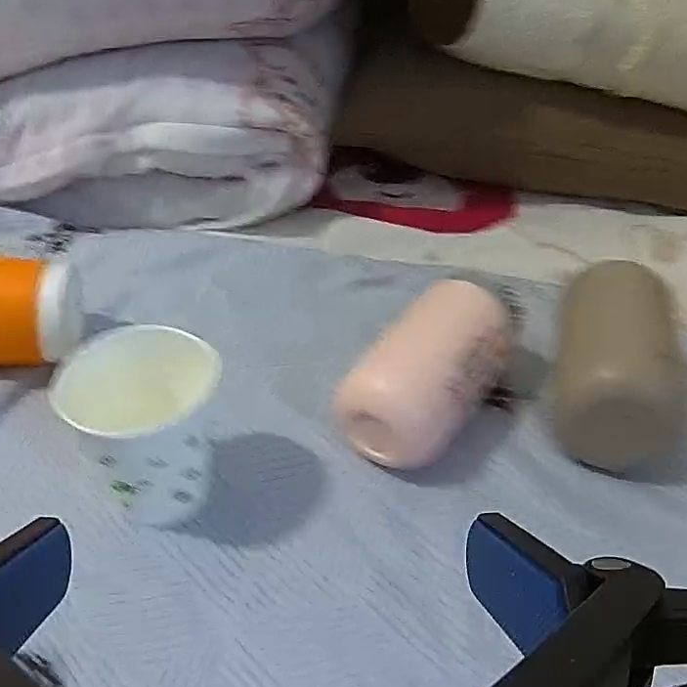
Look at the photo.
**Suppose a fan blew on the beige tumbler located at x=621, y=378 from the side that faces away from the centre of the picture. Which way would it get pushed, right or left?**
left

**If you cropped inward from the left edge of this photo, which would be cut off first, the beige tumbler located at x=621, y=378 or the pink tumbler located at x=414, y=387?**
the pink tumbler

